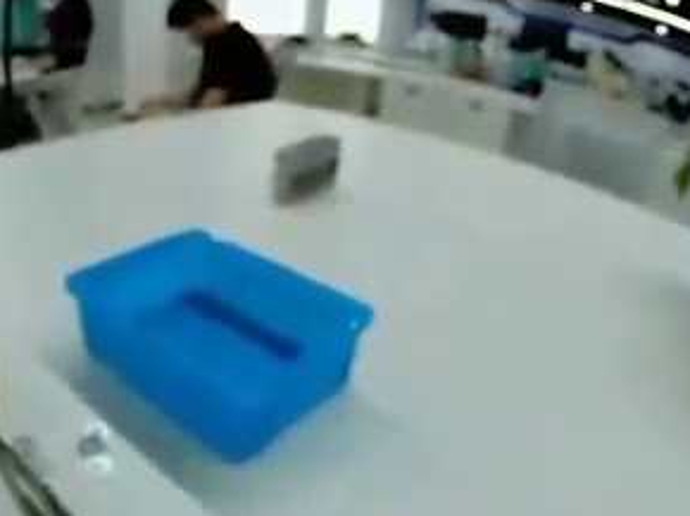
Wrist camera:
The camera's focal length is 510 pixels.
Question: If you stretched a string from the surface at (619, 67) straight to the surface at (645, 96), how long would it be?
[A] 0.7 m
[B] 0.4 m
Answer: B

Question: If you stretched a string from the surface at (600, 350) straight to the surface at (389, 110), how long would it be?
[A] 2.7 m
[B] 0.4 m
[C] 0.8 m
[D] 1.5 m
Answer: A

Question: If you stretched a string from the surface at (529, 355) straight to the surface at (343, 8), how long would it be?
[A] 6.3 m
[B] 9.3 m
Answer: A

Question: How far does the camera sit from the surface at (645, 96)?
[A] 4.4 m
[B] 2.5 m
[C] 1.4 m
[D] 7.9 m
Answer: A

Question: Is it the surface at (343, 8) or the surface at (600, 350) that's farther from the camera?
[A] the surface at (343, 8)
[B] the surface at (600, 350)
Answer: A

Question: Estimate the distance from the camera to the surface at (441, 217).
[A] 0.6 m
[B] 0.4 m
Answer: A

Question: From the camera, how far is the surface at (529, 355)?
[A] 0.2 m
[B] 0.4 m
Answer: B

